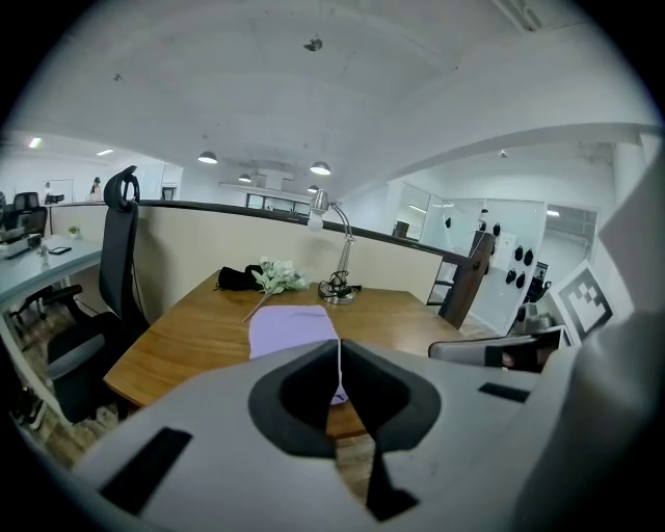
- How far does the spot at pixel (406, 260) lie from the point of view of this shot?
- roughly 809mm
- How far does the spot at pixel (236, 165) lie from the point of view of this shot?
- roughly 3947mm
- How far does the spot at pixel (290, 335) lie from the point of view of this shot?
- roughly 340mm
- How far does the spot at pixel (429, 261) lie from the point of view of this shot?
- roughly 849mm
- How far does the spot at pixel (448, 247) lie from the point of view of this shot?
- roughly 3286mm
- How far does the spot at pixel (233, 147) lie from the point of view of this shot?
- roughly 3239mm
